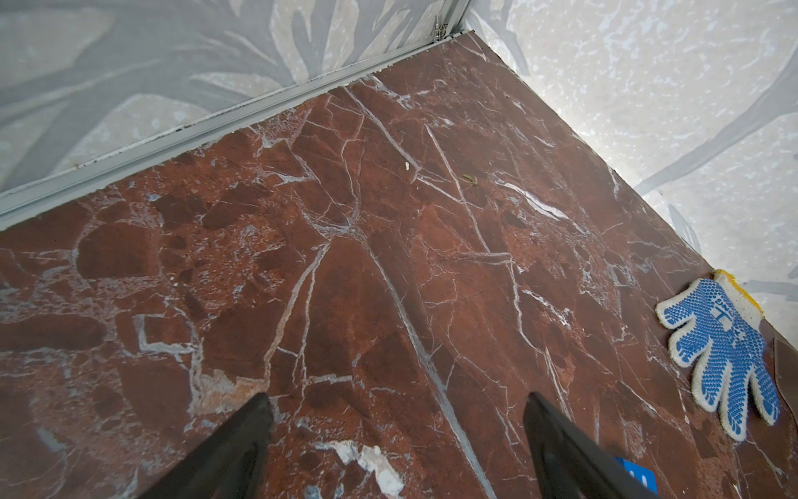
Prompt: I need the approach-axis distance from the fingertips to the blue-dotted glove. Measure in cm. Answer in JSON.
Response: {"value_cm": 18.2}

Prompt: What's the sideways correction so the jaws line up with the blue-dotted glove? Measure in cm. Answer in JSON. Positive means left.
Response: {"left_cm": -37.4}

